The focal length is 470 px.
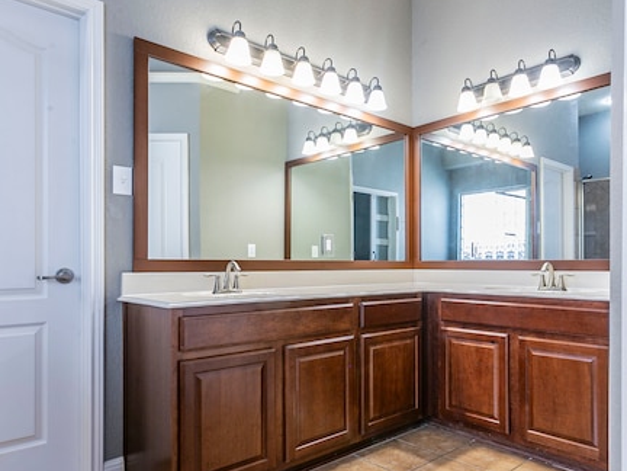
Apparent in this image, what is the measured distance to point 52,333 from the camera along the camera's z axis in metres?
1.98

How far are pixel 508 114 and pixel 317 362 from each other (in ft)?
6.36

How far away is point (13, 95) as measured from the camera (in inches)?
76.9

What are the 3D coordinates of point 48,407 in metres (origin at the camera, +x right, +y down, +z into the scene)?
(-1.09, 0.72, 1.95)

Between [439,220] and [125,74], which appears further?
[439,220]

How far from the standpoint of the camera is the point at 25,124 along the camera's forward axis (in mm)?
1972

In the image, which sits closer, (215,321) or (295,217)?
(215,321)

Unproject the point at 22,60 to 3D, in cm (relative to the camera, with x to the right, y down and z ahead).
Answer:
(-117, -70, 198)

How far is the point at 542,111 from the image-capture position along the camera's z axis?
2.72m

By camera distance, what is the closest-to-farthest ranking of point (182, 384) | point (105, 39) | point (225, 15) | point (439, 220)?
point (182, 384)
point (105, 39)
point (225, 15)
point (439, 220)

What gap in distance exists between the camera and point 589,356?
199 cm

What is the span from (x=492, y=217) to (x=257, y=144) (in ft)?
5.01

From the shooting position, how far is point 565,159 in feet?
8.51

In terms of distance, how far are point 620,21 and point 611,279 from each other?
0.86 meters

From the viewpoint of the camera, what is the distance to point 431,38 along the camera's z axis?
3.34 meters

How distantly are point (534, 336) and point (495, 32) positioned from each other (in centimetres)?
193

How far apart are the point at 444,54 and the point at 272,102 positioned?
1368 mm

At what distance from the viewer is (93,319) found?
1.99m

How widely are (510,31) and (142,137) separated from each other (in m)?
2.26

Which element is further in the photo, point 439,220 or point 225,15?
point 439,220

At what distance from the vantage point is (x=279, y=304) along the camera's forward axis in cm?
202

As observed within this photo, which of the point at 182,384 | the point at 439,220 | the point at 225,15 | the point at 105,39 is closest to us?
the point at 182,384

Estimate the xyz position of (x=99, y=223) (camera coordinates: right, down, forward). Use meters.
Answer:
(-0.90, -0.05, 2.02)
